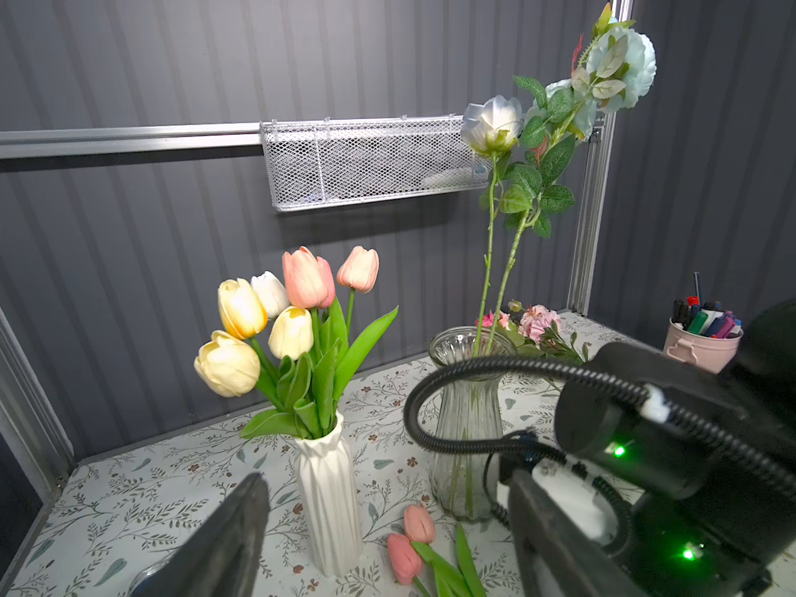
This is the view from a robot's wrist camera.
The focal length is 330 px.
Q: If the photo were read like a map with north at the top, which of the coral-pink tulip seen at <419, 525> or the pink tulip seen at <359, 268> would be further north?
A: the pink tulip
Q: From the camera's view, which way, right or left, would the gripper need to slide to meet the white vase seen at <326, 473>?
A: left
